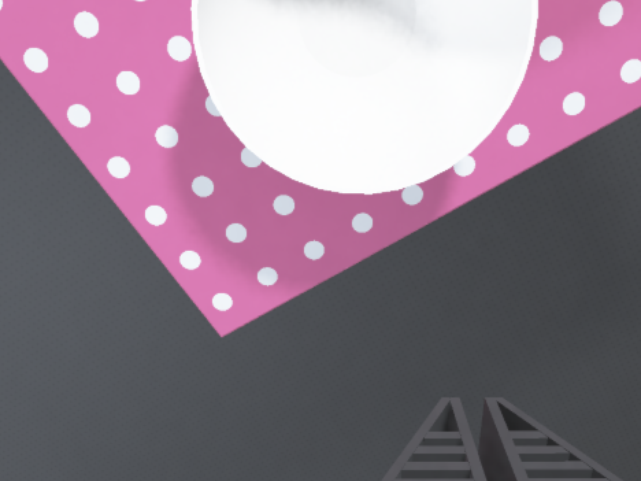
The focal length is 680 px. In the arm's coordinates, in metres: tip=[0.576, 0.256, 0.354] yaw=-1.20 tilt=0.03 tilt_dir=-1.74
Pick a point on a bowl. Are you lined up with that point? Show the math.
Bowl: pixel (363, 65)
Spot straight below the gripper: (352, 78)
Offset right in the image ≈ 0.006 m
Offset up in the image ≈ 0.008 m
Image right, in the arm's axes = (cos(yaw), sin(yaw)) = (cos(-1.20), sin(-1.20)) = (0.362, -0.932)
Image up, in the arm's axes = (-sin(yaw), cos(yaw)) = (0.932, 0.362)
Move = offset right × image right + offset up × image up = 0.006 × (0.362, -0.932) + 0.008 × (0.932, 0.362) = (0.010, -0.003) m
Goal = tip + move = (0.576, 0.256) + (0.010, -0.003) = (0.586, 0.253) m
Length of the move = √(0.010² + (-0.003)²) = 0.010 m
Lined up (within 0.02 m)? 0.010 < 0.02, so yes
